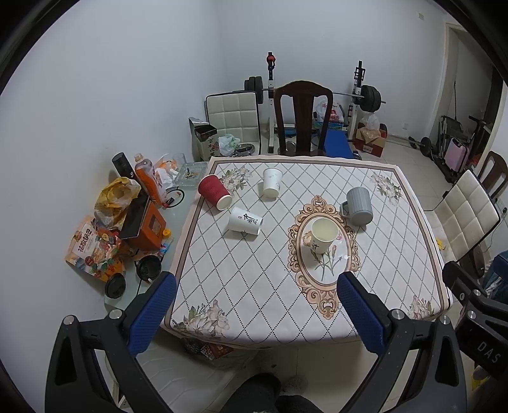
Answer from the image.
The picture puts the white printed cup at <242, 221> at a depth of 0.551 m.
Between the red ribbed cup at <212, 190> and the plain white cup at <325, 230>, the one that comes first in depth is the plain white cup.
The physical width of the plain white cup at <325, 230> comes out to 0.066 m.
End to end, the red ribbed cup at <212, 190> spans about 0.129 m.
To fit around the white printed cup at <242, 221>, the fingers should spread 0.061 m.
